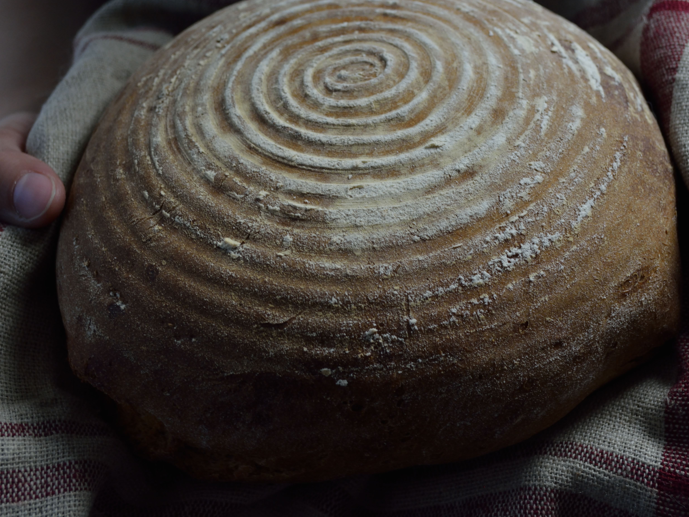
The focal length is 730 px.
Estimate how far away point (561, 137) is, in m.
0.269
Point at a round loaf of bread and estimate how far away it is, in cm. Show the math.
Location: (364, 232)
Endpoints: (61, 299), (671, 169)
Apparent size = √((671 - 61)² + (299 - 169)²) = 624 px
Real size ≈ 22.0 cm
Depth = focal length × real size / apparent size = 730 × 22.0 / 624 = 25.7 cm
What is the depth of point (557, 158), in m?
0.264
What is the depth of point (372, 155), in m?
0.264
